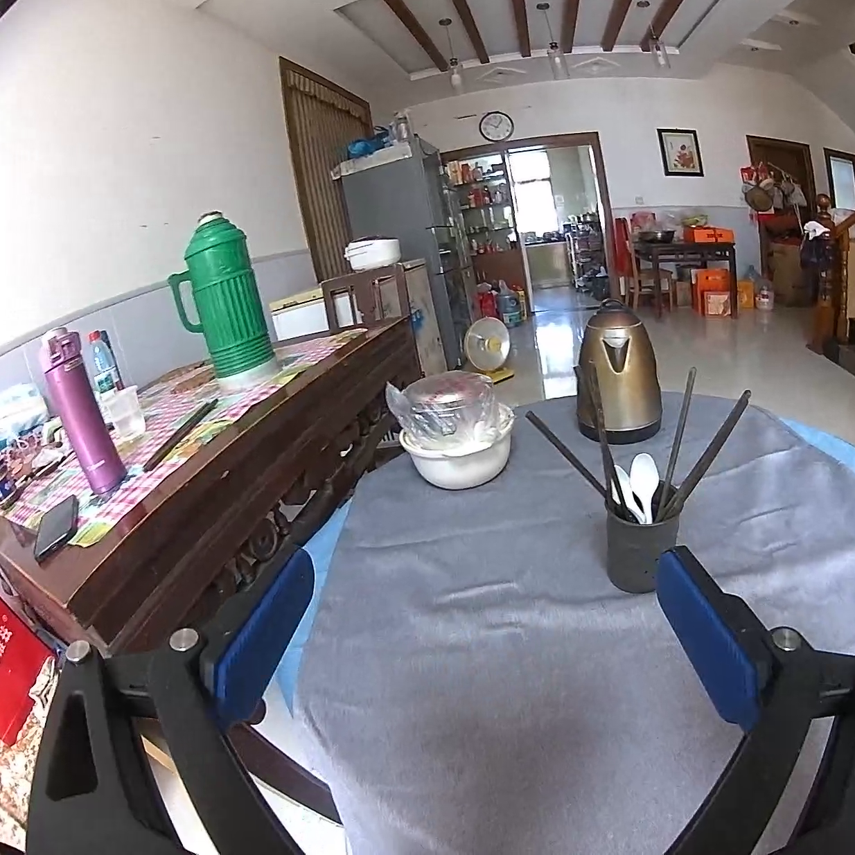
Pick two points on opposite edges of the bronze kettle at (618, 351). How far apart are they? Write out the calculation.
Physical size ≈ 23.6 cm
Opposite edges: (617, 300), (620, 444)
Apparent size = √((620 − 617)² + (444 − 300)²) = 144 px
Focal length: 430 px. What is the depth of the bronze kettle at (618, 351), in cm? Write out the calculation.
Depth = focal length × physical size ÷ apparent size = 430 × 23.6 ÷ 144 = 70.5 cm
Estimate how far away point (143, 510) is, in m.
0.323
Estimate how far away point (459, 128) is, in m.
3.714
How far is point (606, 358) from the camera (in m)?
0.640
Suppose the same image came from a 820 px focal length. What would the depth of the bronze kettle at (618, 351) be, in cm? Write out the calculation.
Depth = focal length × physical size ÷ apparent size = 820 × 23.6 ÷ 144 = 134.4 cm
